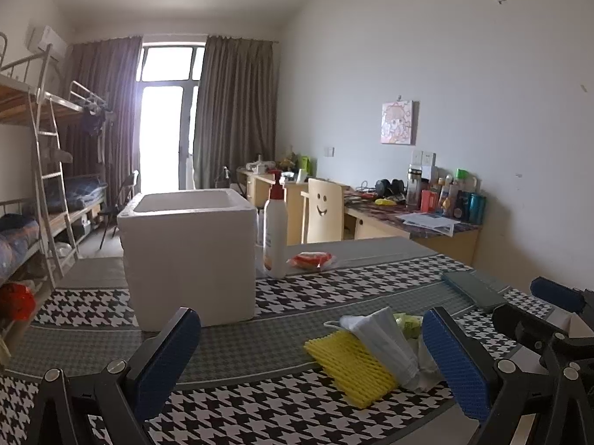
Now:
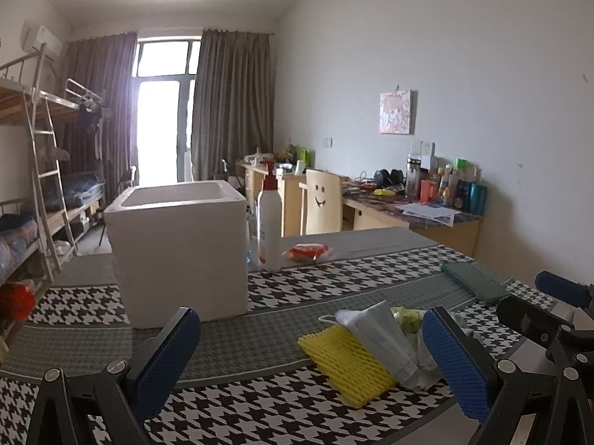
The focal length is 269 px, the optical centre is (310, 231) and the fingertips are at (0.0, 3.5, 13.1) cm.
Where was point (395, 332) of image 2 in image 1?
[397, 336]
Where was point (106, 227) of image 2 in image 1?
[109, 231]
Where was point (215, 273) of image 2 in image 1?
[223, 279]
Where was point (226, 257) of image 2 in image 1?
[233, 264]
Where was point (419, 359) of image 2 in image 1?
[420, 362]
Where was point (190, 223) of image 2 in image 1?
[199, 230]
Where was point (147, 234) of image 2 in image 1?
[158, 240]
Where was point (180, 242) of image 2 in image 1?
[190, 249]
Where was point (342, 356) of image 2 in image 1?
[346, 359]
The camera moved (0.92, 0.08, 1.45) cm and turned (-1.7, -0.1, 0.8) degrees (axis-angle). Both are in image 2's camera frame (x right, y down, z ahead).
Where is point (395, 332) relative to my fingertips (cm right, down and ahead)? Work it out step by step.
Same point in image 1: (397, 336)
Lens distortion: too large to triangulate
Depth ≈ 25.7 cm
Right of the camera ≈ 8.8 cm
Down from the camera ≈ 10.5 cm
Offset = (right, down, depth) − fingertips = (8.8, 10.5, 25.7) − (0.0, 3.5, 13.1) = (8.8, 7.0, 12.6) cm
Would closing now pinch that exact spot? no
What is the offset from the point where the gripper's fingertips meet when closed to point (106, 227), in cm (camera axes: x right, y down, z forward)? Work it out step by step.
Same point in image 1: (109, 231)
Lens distortion: too large to triangulate
Depth ≈ 23.0 cm
Right of the camera ≈ -22.1 cm
Down from the camera ≈ -0.4 cm
Offset = (right, down, depth) − fingertips = (-22.1, -0.4, 23.0) − (0.0, 3.5, 13.1) = (-22.1, -3.9, 9.9) cm
Would closing now pinch that exact spot? no
